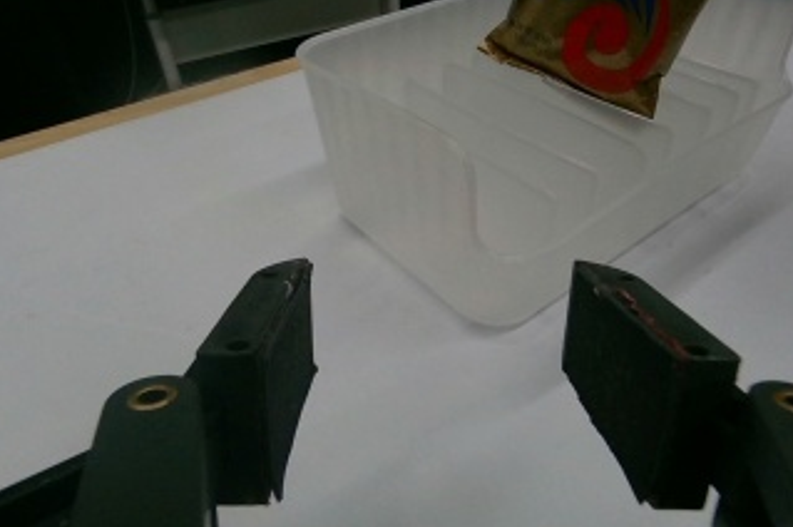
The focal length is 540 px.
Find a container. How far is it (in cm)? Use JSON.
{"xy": [446, 185], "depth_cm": 19.7}
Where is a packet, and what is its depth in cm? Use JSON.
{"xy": [602, 31], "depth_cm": 24.4}
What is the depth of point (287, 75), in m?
0.454
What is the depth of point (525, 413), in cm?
20.9
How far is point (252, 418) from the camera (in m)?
0.074
